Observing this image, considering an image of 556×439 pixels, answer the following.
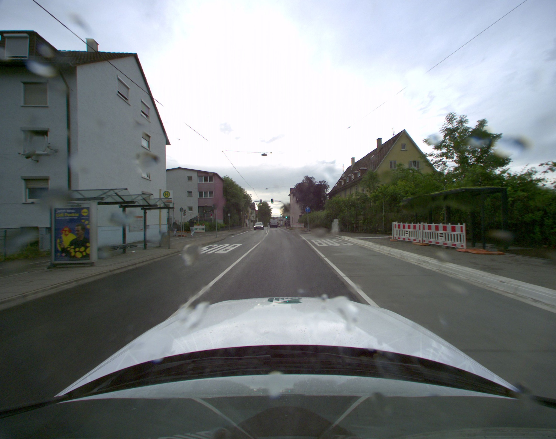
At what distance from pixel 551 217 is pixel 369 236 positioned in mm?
8748

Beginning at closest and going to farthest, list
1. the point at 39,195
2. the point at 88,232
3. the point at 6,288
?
the point at 6,288, the point at 88,232, the point at 39,195

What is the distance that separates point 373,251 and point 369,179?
55.6 feet

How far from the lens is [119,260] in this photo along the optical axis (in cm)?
795

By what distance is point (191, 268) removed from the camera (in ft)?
22.6

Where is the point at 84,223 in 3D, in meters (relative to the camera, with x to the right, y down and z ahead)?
(-6.53, 0.16, 6.87)

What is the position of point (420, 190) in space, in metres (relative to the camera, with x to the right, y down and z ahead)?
(11.30, -2.20, 16.89)

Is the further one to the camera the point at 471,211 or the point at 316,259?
the point at 471,211

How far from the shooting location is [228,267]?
22.2 ft

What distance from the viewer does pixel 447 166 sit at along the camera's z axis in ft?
56.9

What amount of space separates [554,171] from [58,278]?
18.9 m

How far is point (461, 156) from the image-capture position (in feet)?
42.5

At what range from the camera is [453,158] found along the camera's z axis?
1401cm

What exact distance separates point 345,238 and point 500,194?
854cm

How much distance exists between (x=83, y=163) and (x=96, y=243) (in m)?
8.12

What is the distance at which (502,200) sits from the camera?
329 inches

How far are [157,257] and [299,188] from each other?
40645 mm

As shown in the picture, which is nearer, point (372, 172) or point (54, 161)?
point (54, 161)

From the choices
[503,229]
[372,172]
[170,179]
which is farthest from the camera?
[170,179]

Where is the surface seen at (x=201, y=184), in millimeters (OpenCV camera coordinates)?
(-14305, -5999, 36822)

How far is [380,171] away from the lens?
29499mm

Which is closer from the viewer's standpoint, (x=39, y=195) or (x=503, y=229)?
(x=503, y=229)

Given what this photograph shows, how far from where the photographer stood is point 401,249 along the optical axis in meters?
8.97
